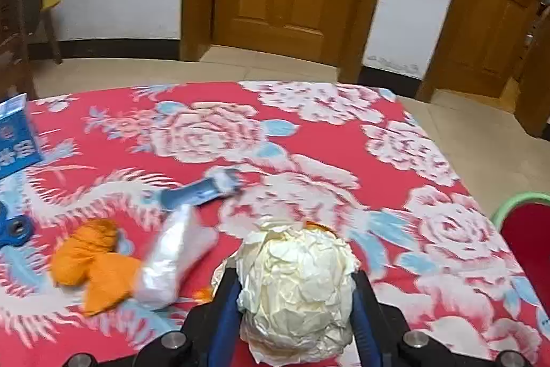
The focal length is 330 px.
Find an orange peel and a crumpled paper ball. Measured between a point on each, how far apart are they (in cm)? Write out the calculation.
Orange peel: pixel (95, 268), depth ≈ 17.8 cm
Crumpled paper ball: pixel (297, 295), depth ≈ 9.3 cm
Difference in the image plane ≈ 13.2 cm
Depth difference = 17.8 − 9.3 = 8.5 cm
Total distance = √(difference in the image plane² + depth difference²) = √(13.2² + 8.5²) = 15.7 cm
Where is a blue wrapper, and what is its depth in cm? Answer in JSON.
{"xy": [202, 191], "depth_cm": 24.8}
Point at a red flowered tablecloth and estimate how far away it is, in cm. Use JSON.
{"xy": [409, 214], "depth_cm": 27.8}
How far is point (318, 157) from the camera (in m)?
0.316
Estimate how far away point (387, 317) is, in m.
0.089
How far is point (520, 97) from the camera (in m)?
1.902
